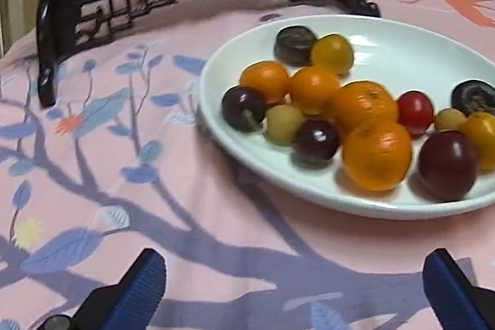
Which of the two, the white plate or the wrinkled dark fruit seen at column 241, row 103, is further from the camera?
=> The white plate.
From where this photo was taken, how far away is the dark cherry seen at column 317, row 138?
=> 8.3 inches.
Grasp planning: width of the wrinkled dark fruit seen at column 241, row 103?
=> 1.2 inches.
